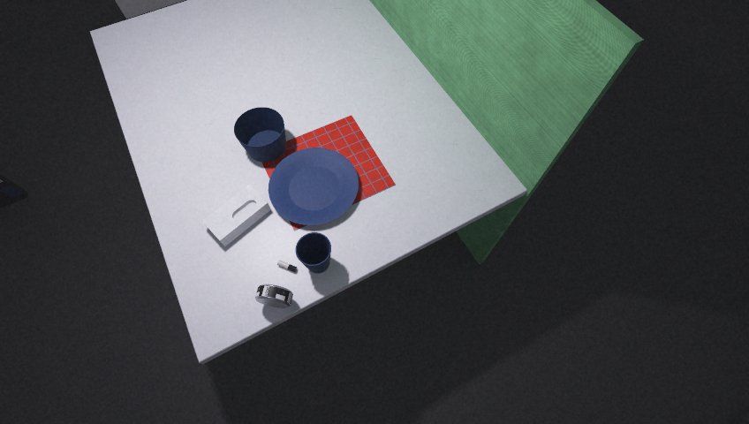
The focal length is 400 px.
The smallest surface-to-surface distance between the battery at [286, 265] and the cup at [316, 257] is 0.024 metres.
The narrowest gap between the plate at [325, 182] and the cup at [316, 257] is 0.064 metres.
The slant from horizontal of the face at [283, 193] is 20 deg.
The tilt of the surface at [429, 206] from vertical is 90 deg.
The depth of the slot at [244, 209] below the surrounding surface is 0.010 metres.
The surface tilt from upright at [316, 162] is 72 deg.
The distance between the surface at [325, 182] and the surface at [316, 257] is 0.229 metres.
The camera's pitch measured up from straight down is 27 deg.
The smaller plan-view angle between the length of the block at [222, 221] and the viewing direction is 44 deg.
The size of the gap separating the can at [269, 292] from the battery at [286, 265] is 0.059 metres.
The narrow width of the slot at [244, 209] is 0.031 metres.
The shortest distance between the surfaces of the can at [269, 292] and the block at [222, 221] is 0.171 metres.
